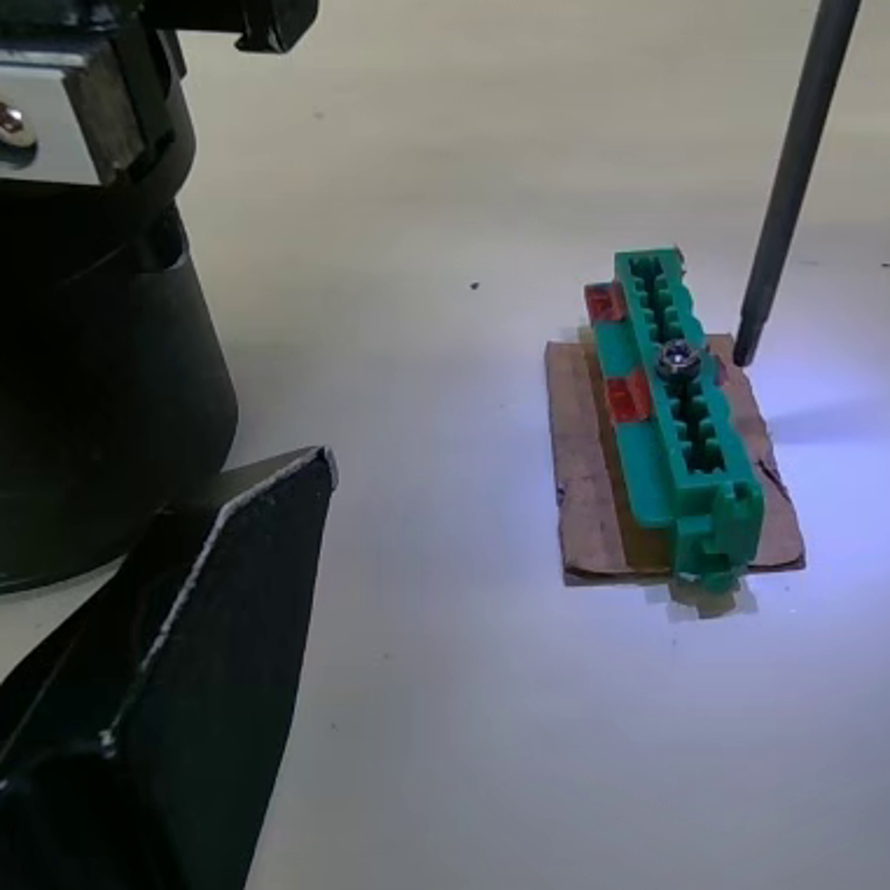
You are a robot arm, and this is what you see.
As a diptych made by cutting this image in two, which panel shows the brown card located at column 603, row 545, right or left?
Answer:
right
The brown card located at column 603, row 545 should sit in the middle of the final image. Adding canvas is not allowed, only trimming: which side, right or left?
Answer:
left
